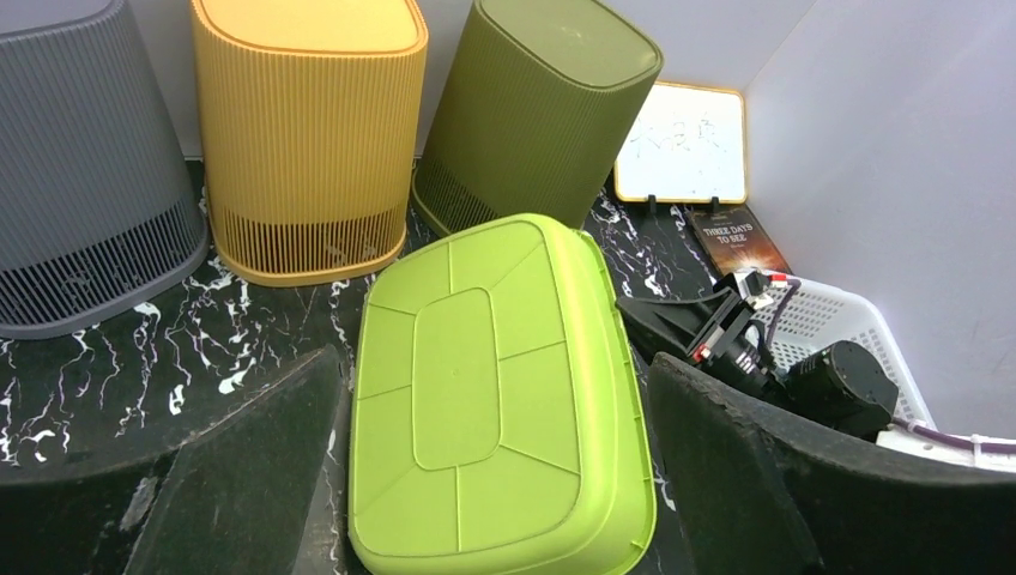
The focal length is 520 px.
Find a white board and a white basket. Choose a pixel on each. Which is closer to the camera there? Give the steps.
White board: pixel (682, 152), depth ≈ 92.6 cm
White basket: pixel (827, 316), depth ≈ 80.6 cm
Depths: 80.6 < 92.6
Closer: white basket
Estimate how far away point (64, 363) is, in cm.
51.4
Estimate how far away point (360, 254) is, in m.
0.65
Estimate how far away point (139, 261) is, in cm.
53.8
